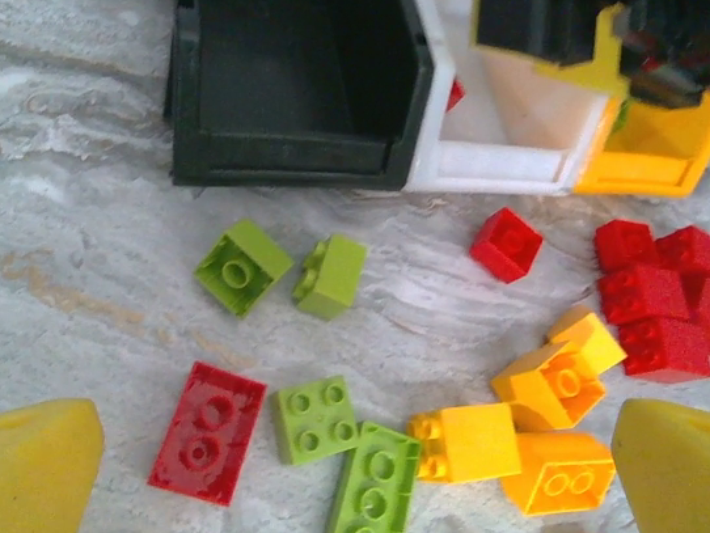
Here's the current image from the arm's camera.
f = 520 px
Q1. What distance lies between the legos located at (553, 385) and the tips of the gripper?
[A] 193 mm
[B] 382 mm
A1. A

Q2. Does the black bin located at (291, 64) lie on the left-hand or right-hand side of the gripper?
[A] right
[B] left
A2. B

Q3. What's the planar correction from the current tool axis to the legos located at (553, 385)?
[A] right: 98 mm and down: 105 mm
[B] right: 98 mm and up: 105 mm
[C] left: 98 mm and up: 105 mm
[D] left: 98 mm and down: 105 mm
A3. A

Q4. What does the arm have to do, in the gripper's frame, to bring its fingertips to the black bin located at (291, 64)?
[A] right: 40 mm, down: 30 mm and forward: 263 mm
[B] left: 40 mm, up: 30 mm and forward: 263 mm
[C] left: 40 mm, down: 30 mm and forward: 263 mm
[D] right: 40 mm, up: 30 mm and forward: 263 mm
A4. B

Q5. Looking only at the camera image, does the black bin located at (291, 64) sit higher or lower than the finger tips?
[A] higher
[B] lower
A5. A

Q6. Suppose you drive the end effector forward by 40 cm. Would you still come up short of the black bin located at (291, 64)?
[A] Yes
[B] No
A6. B

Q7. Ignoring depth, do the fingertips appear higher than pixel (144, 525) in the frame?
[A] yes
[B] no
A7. A

